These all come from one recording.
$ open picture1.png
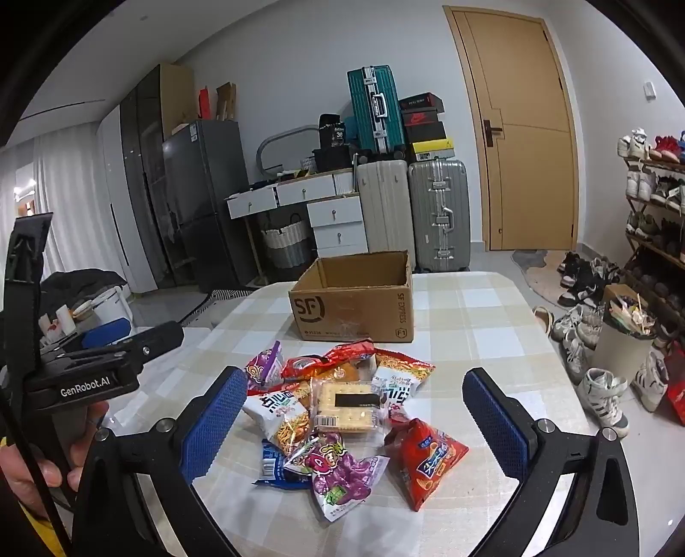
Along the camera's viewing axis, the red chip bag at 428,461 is 21 cm out.
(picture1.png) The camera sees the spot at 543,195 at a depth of 186 cm.
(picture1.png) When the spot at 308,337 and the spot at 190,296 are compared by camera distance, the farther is the spot at 190,296.
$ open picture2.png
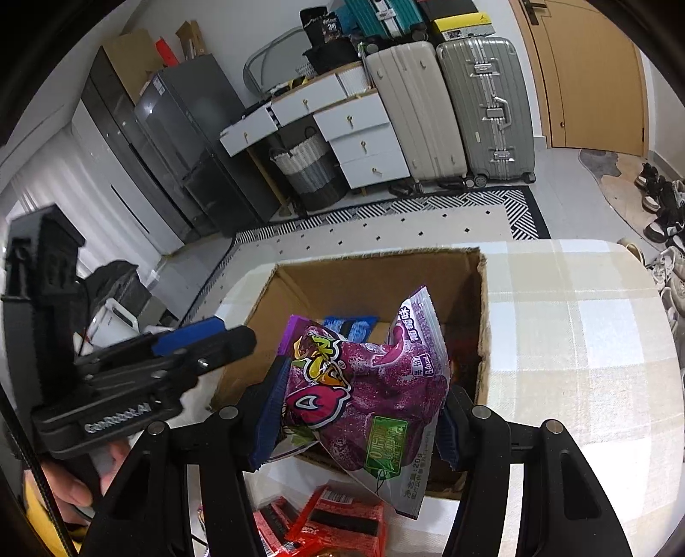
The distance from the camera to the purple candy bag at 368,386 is 11 cm.
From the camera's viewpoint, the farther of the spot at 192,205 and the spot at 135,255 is the spot at 135,255.
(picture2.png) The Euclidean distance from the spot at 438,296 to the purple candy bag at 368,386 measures 15 cm.
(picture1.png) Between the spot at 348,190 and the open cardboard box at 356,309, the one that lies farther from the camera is the spot at 348,190.
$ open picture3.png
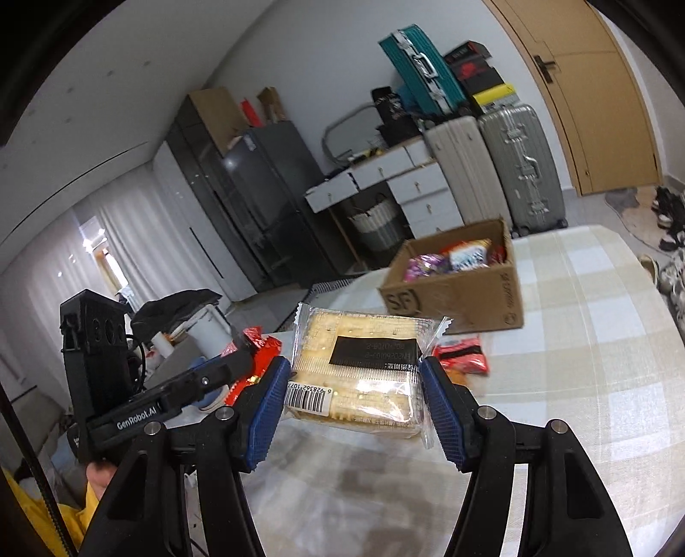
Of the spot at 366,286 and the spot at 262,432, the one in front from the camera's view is the spot at 262,432.
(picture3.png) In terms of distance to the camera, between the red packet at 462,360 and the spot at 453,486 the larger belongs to the red packet at 462,360.
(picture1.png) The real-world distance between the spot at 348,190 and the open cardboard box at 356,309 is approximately 155 cm.
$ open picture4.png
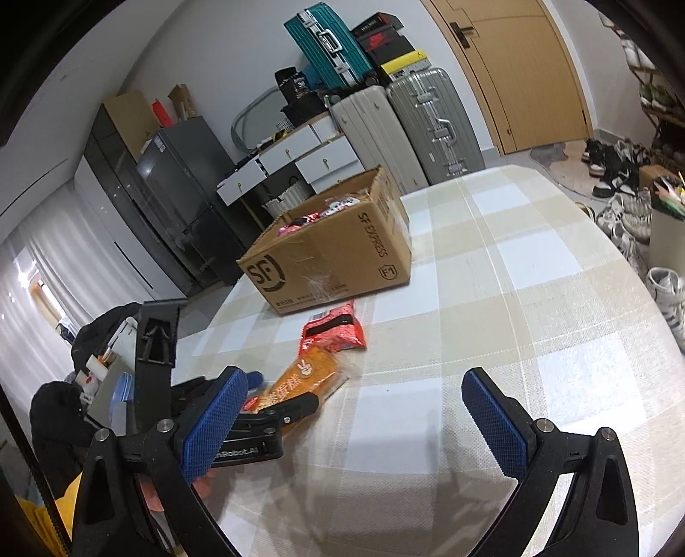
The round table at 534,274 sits 22 cm from the camera.
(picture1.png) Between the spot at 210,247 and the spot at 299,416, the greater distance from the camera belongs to the spot at 210,247.
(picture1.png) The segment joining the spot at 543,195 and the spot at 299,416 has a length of 265 cm.
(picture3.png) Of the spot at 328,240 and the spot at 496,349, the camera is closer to the spot at 496,349.
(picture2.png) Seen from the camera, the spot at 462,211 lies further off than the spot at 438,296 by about 98 cm.
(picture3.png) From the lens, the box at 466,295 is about 34 cm away.
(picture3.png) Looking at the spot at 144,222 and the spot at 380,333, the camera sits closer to the spot at 380,333.
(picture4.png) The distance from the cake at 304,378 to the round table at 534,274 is 25 cm.
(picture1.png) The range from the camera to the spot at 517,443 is 6 cm.
